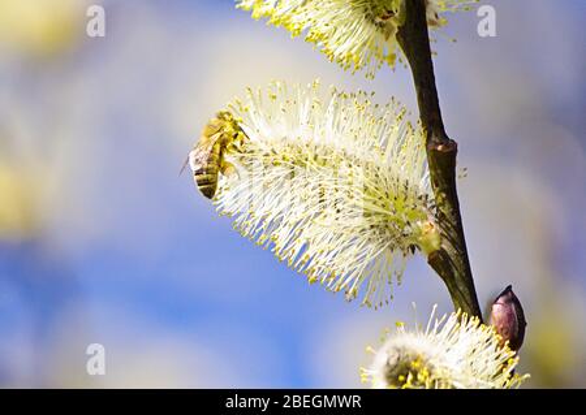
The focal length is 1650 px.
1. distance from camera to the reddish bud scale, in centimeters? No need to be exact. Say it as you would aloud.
Twenty-three centimetres
